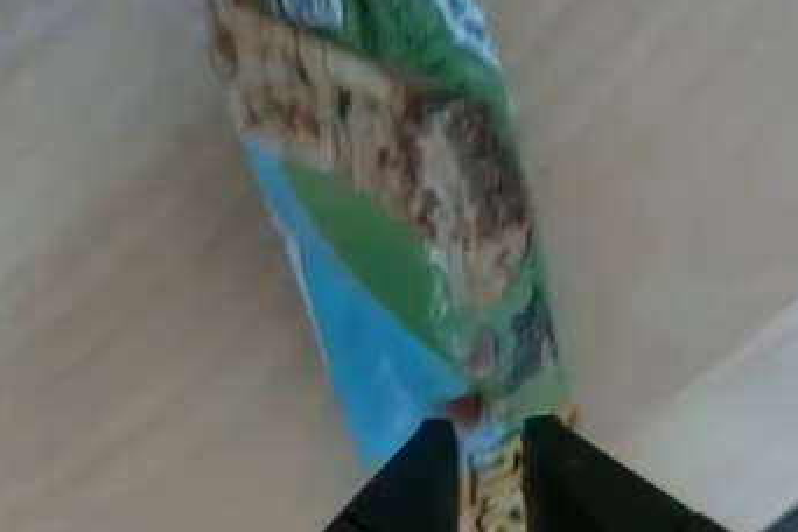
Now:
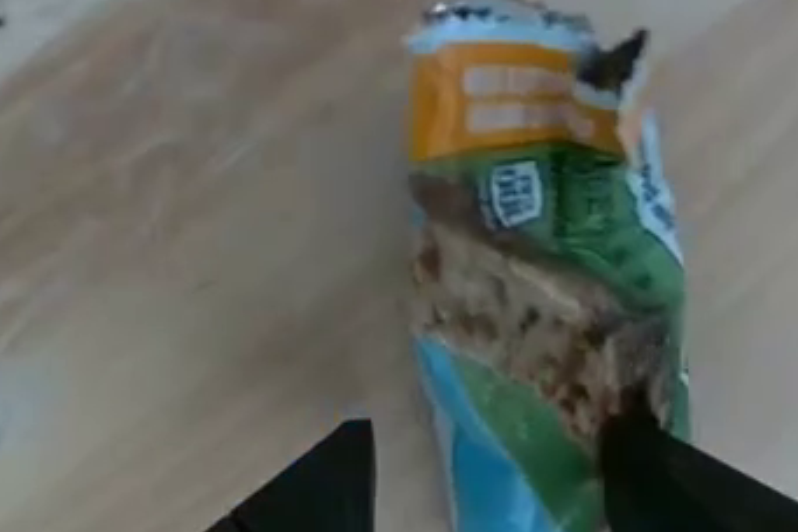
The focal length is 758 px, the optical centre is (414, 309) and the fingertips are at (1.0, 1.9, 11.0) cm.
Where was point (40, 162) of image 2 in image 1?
out of view
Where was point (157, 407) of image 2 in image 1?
[14, 265]
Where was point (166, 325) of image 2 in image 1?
[10, 184]
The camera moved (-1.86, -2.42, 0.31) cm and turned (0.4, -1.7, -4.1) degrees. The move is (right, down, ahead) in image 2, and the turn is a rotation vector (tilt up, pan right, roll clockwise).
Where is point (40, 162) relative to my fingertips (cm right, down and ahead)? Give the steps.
Same point in image 1: out of view, so can't triangulate
Depth by eye ≈ 9.8 cm
Right of the camera = (x − centre x) × depth ÷ focal length = (40 − 414) × 9.8 ÷ 758 = -4.8 cm
Down from the camera = (y − centre y) × depth ÷ focal length = (162 − 309) × 9.8 ÷ 758 = -1.9 cm
Offset = (right, down, depth) − fingertips = (-4.8, -1.9, 9.8) − (1.0, 1.9, 11.0) = (-5.8, -3.8, -1.2) cm
Is that point where the fingertips would close? no
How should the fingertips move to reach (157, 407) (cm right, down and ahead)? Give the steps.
Same point in image 1: (14, 265)
Lens distortion: small
Without the rotation = (14, 265) rotated by (-0.4, 1.7, 4.1) degrees = (46, 244)
Shift in y = 244 − 407 = -163 px
Pixels from centre = 244 − 309 = -65 px
Depth = (focal length × move down − pixels from centre × move ahead) ÷ shift = (758 × (-2.42) − (-65) × 0.31) ÷ (-163) = (-1834.36 − (-20.15)) ÷ (-163) = -1814.21 ÷ (-163) = 11.1 cm
Right of the camera = (x − centre x) × depth ÷ focal length = (157 − 414) × 11.1 ÷ 758 = -3.8 cm
Down from the camera = (y − centre y) × depth ÷ focal length = (407 − 309) × 11.1 ÷ 758 = 1.4 cm
Offset = (right, down, depth) − fingertips = (-3.8, 1.4, 11.1) − (1.0, 1.9, 11.0) = (-4.8, -0.5, 0.1) cm
Is that point where the fingertips would close? maybe
